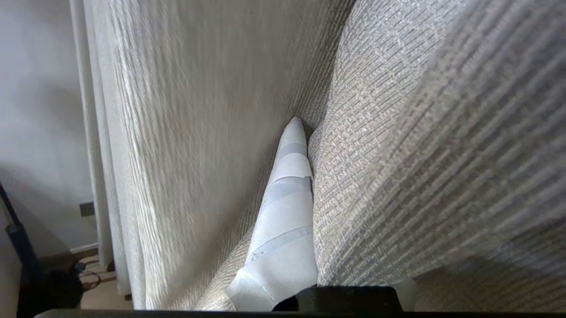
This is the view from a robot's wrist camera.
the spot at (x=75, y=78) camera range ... 0.882 meters.
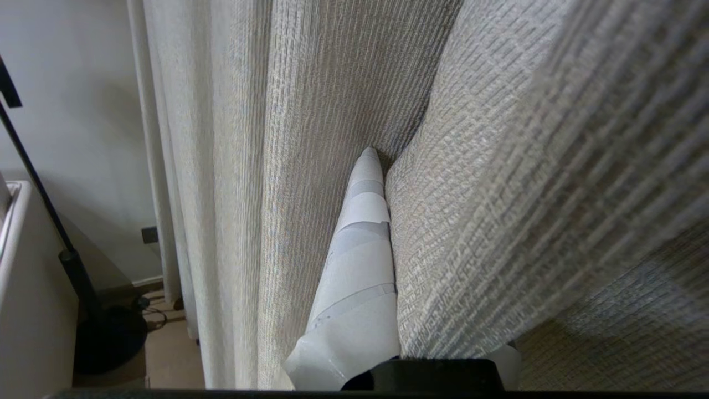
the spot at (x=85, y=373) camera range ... 1.075 meters.
